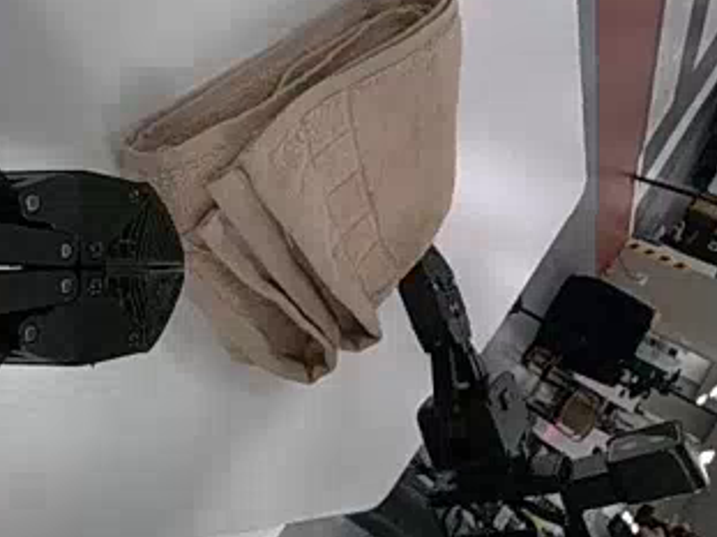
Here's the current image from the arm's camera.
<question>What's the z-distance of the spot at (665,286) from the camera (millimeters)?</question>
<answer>5616mm</answer>
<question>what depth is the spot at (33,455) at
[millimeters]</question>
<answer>253mm</answer>
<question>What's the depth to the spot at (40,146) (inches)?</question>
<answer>7.5in</answer>
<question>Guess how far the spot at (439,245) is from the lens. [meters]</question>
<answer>0.503m</answer>
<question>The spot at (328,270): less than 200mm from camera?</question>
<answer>no</answer>
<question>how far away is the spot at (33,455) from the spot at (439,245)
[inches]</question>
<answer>14.7in</answer>
